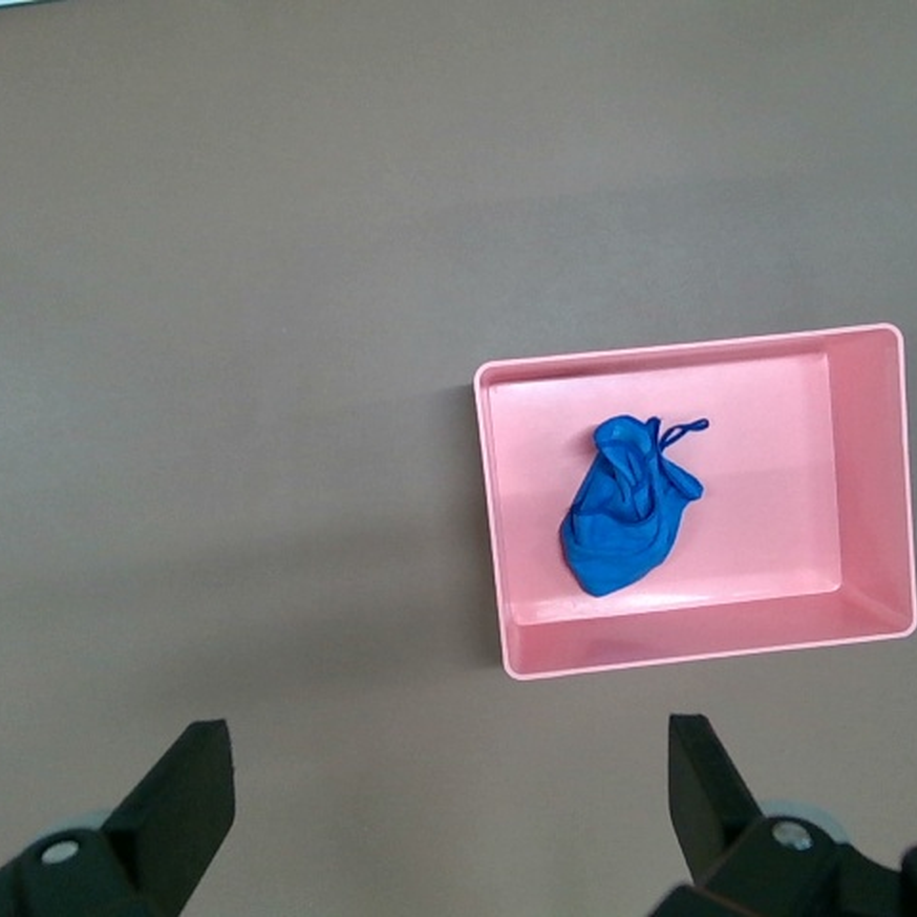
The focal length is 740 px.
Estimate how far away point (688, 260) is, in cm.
62.5
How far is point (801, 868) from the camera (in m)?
0.097
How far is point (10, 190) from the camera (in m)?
0.610
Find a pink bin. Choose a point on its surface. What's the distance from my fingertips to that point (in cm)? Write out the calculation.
Where the fingertips would meet: pixel (450, 730), depth ≈ 16.4 cm
Pink bin: pixel (793, 553), depth ≈ 64.9 cm
Ahead = object depth - fingertip depth = 64.9 - 16.4 = 48.5 cm
Right of the fingertips ≈ 27.0 cm
Down from the fingertips ≈ 2.1 cm
Straight-line distance = sqrt(ahead^2 + right^2 + down^2) = sqrt(48.5^2 + 27.0^2 + 2.1^2) = 55.5 cm
